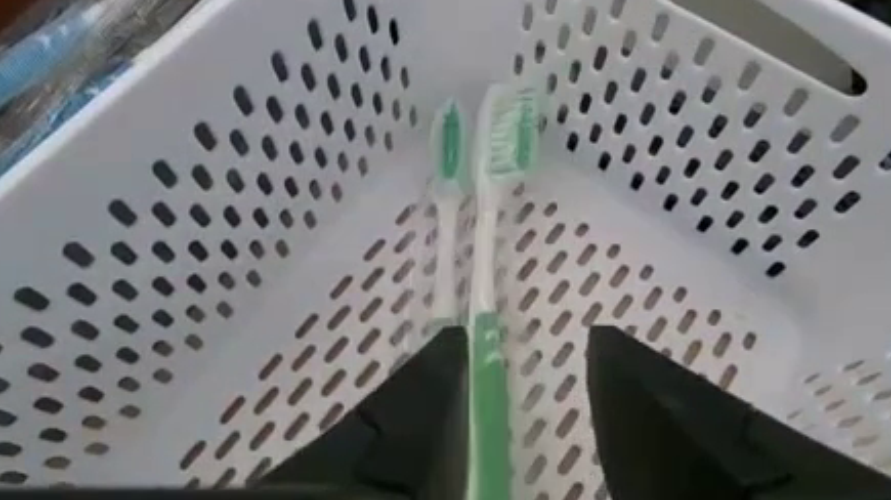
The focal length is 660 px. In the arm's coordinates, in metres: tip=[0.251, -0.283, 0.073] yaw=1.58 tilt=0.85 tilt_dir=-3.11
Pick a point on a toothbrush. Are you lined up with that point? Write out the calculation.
Toothbrush: at (511, 111)
Where the gripper would land if it went straight down: (508, 439)
Error right in the picture ≈ 0.003 m
Error up in the picture ≈ 0.090 m
Picture right, in the arm's axes = (cos(yaw), sin(yaw)) = (cos(1.58), sin(1.58)) = (-0.009, 1.000)
Picture up, in the arm's axes = (-sin(yaw), cos(yaw)) = (-1.000, -0.009)
Move = error right × picture right + error up × picture up = 0.003 × (-0.009, 1.000) + 0.090 × (-1.000, -0.009) = (-0.090, 0.002) m
New position = tip + move = (0.251, -0.283) + (-0.090, 0.002) = (0.161, -0.281) m
Distance to move = √((-0.090)² + 0.002²) = 0.090 m
Lined up (within 0.02 m)? 0.090 ≥ 0.02, so no
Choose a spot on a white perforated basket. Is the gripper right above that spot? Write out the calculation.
White perforated basket: at (842, 244)
Where the gripper would land if it went straight down: (508, 439)
Error right in the picture ≈ 0.073 m
Error up in the picture ≈ 0.032 m
Picture right, in the arm's axes = (cos(yaw), sin(yaw)) = (cos(1.58), sin(1.58)) = (-0.009, 1.000)
Picture up, in the arm's axes = (-sin(yaw), cos(yaw)) = (-1.000, -0.009)
Move = error right × picture right + error up × picture up = 0.073 × (-0.009, 1.000) + 0.032 × (-1.000, -0.009) = (-0.033, 0.073) m
New position = tip + move = (0.251, -0.283) + (-0.033, 0.073) = (0.218, -0.210) m
Distance to move = √((-0.033)² + 0.073²) = 0.080 m
Lined up (within 0.02 m)? 0.080 ≥ 0.02, so no
